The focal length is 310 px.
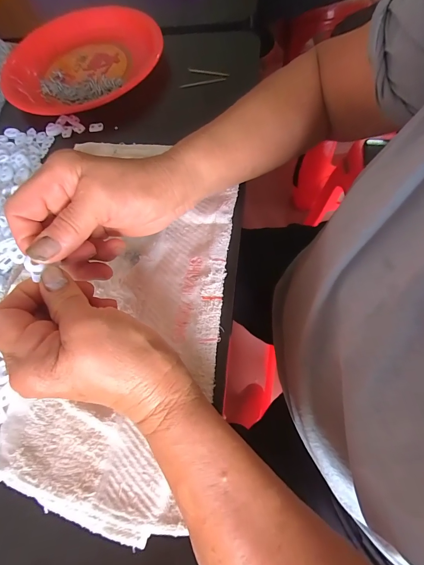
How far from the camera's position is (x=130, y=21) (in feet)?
1.413

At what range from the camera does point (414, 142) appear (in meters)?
0.208

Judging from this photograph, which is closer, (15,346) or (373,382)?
(15,346)

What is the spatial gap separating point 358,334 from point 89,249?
199 millimetres

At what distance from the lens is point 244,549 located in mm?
175

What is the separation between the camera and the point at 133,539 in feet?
0.723

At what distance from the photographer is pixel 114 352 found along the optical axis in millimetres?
174

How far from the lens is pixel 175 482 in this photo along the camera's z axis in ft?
0.608

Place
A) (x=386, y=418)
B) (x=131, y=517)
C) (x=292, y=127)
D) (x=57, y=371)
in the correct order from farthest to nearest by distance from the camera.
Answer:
(x=292, y=127)
(x=131, y=517)
(x=386, y=418)
(x=57, y=371)

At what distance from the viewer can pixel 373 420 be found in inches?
7.86

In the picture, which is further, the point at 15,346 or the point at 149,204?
the point at 149,204

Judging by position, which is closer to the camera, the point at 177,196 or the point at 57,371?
the point at 57,371

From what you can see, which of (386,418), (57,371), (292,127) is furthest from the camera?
(292,127)

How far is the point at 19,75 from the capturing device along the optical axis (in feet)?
1.294

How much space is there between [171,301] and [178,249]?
52 mm

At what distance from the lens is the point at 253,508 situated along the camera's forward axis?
0.602 feet

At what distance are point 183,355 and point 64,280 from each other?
11.0cm

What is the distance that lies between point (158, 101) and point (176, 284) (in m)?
0.316

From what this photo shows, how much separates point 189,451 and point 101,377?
0.066 metres

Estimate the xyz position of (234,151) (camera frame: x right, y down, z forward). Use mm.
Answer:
(19, -114, 258)

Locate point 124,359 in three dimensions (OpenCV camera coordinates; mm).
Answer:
(-50, 43, 178)

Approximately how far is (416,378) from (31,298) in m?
0.238

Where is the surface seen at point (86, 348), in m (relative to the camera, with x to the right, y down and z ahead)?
(-0.068, 0.035, 0.167)
